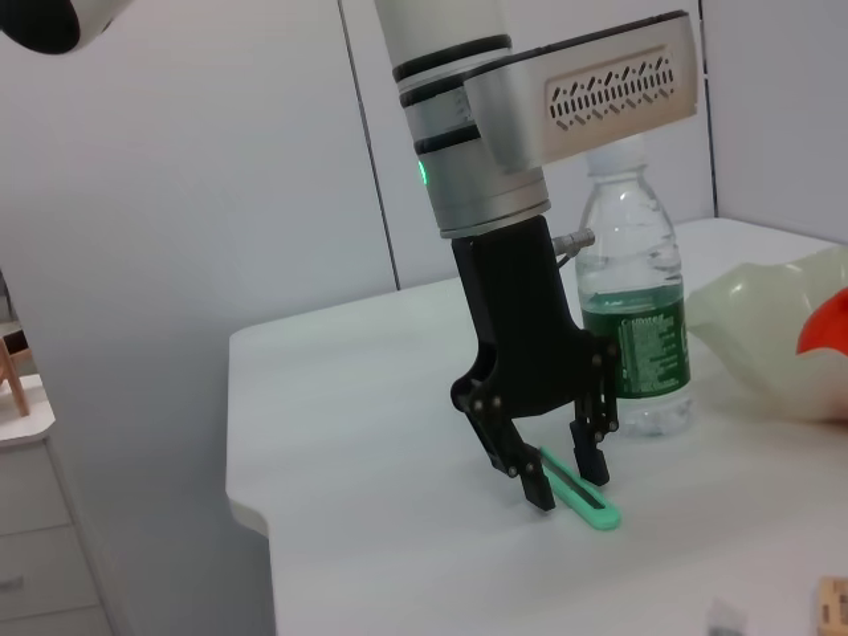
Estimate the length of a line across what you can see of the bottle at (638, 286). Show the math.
True size ~ 5.8 cm
Edges: (579, 293), (683, 281)
Size in pixels = sqrt((683 - 579)**2 + (293 - 281)**2) = 105 px
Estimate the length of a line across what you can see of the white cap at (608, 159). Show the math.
True size ~ 3.1 cm
Edges: (588, 164), (645, 150)
Size in pixels = sqrt((645 - 588)**2 + (164 - 150)**2) = 59 px
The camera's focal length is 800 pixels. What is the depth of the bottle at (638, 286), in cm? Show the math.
Depth = focal length * true size / size in pixels = 800 * 5.8 / 105 = 44.2 cm
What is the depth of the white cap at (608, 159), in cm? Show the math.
Depth = focal length * true size / size in pixels = 800 * 3.1 / 59 = 42.0 cm
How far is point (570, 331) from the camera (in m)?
0.387
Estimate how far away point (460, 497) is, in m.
0.454
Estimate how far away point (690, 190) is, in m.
0.973
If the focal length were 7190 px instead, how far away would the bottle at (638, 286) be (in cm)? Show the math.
Depth = focal length * true size / size in pixels = 7190 * 5.8 / 105 = 397.2 cm
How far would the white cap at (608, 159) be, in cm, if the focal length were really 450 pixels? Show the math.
Depth = focal length * true size / size in pixels = 450 * 3.1 / 59 = 23.6 cm
